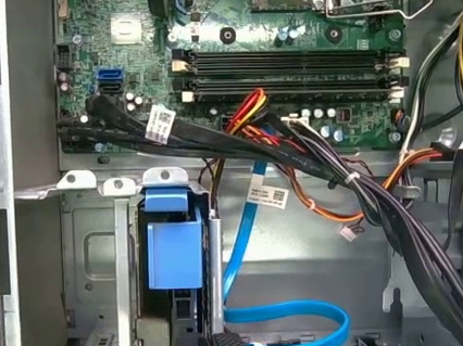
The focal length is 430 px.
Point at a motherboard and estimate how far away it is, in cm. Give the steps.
Position in the image: (182, 15)
Endpoints: (57, 36), (403, 36)
Size in pixels = 403 - 57 = 346 px
True size ≈ 24.2 cm
Distance = focal length · true size / size in pixels = 430 · 24.2 / 346 = 30.1 cm
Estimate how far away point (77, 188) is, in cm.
16.6
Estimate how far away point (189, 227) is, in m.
0.168
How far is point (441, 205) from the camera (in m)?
0.254
